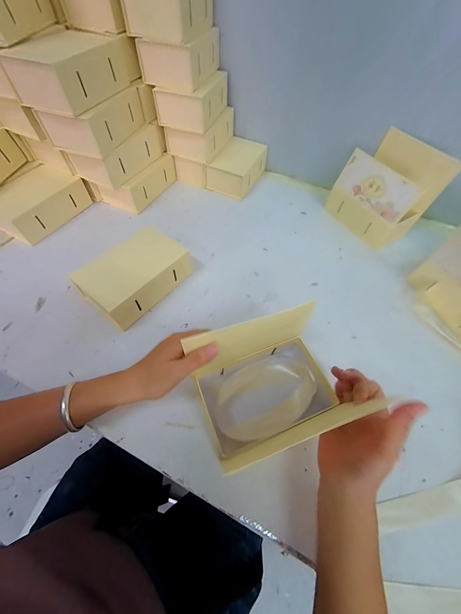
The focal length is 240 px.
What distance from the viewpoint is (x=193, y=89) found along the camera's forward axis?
17.66 inches

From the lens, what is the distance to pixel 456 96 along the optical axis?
0.437m

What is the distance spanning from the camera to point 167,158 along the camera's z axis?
1.844ft

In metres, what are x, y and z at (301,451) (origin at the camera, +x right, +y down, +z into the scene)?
(0.092, 0.187, 0.307)

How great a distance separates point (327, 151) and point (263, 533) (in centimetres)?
74.7

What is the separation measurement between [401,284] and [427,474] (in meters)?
0.315

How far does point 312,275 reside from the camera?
0.469m

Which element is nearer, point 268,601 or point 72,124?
point 72,124

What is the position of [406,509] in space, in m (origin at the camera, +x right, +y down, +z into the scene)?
(0.210, 0.242, 0.282)

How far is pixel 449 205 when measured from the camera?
0.533 metres

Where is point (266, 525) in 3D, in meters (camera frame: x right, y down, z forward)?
(0.040, 0.249, 0.270)

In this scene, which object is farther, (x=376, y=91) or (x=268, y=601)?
(x=268, y=601)

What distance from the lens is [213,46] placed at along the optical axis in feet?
1.595

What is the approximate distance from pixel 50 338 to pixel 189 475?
29.6 cm

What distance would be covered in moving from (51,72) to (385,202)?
22.61 inches

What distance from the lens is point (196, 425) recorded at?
317mm

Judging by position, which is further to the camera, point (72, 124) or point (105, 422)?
point (72, 124)

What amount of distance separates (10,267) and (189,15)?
20.97 inches

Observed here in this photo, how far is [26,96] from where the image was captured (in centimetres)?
36.5

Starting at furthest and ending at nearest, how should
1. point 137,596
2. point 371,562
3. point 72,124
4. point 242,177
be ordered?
point 242,177, point 72,124, point 137,596, point 371,562

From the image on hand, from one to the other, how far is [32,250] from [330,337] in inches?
22.93

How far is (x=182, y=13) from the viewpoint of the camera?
38.8cm

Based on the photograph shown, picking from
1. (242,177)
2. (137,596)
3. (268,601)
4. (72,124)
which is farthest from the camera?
(268,601)
